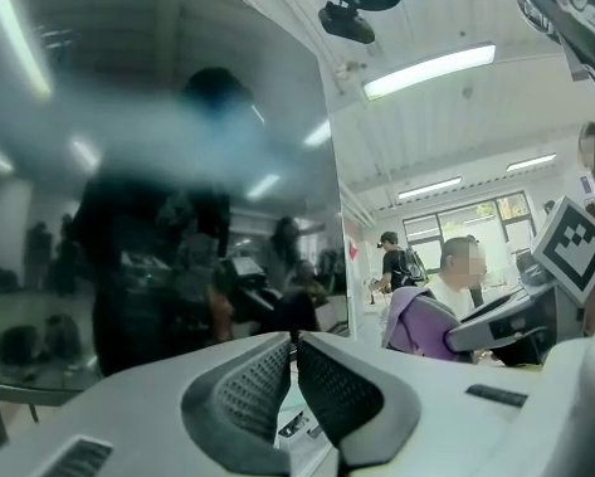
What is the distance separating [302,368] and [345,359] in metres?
0.041

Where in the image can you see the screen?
(105, 171)

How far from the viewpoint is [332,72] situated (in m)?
1.513

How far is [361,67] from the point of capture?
1441 mm

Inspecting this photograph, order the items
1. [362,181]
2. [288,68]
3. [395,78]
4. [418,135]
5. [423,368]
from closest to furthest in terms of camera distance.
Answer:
[423,368] → [288,68] → [395,78] → [418,135] → [362,181]

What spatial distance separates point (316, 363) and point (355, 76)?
233.5 cm

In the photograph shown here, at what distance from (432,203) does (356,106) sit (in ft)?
12.714

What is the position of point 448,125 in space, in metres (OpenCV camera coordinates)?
(2.230, -1.657, 2.112)

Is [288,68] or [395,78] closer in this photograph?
[288,68]

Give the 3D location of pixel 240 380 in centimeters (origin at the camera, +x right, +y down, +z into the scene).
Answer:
(-2.3, 5.8, 6.5)

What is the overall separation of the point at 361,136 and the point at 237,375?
9.705 feet

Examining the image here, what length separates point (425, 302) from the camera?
191mm

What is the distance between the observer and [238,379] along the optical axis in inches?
2.52

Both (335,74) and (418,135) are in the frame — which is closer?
(335,74)

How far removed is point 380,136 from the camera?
2.427 metres

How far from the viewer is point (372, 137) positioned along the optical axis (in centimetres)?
246.0

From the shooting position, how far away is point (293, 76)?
1.139 ft

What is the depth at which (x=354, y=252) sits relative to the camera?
1.823 metres
